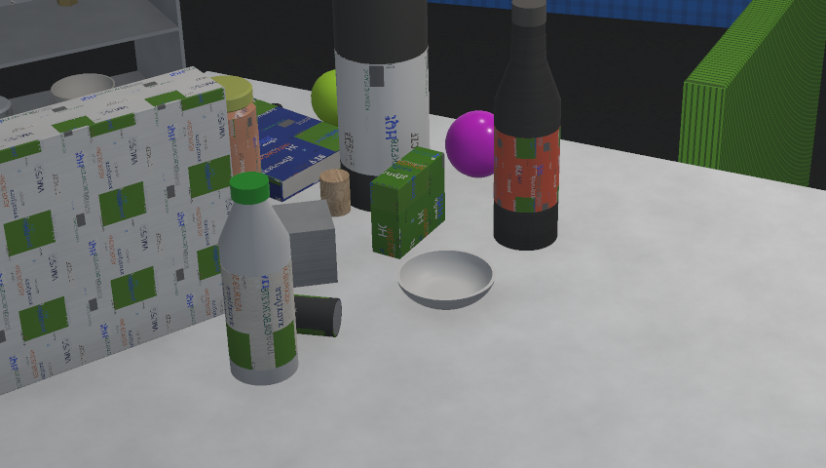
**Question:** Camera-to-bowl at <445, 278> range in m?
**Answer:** 1.37 meters

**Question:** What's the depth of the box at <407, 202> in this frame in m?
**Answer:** 1.40 meters

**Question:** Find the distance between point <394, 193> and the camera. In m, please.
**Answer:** 1.38 meters

